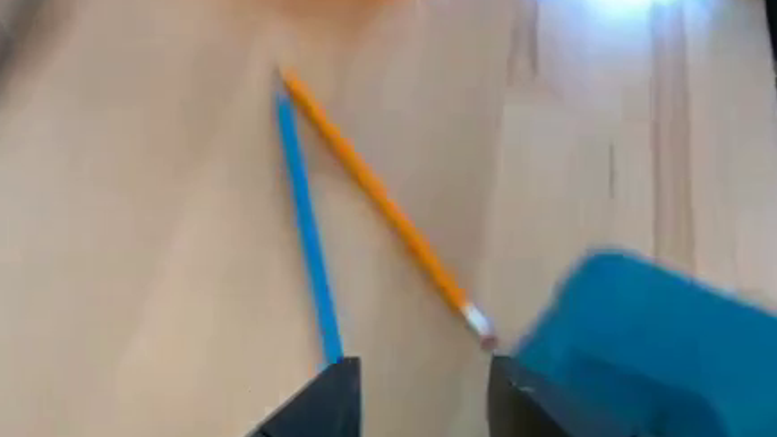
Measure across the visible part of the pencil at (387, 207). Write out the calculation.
Actual span ~ 17.5 cm
Endpoints: (280, 70), (495, 345)
Span in the image = sqrt((495 - 280)**2 + (345 - 70)**2) = 349 px
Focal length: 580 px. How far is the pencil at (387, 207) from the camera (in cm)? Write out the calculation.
Distance = focal length * actual span / span in the image = 580 * 17.5 / 349 = 29.1 cm
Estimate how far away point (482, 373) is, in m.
0.250
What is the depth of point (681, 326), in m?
0.242
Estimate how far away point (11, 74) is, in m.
0.266
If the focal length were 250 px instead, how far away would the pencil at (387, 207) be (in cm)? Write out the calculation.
Distance = focal length * actual span / span in the image = 250 * 17.5 / 349 = 12.5 cm
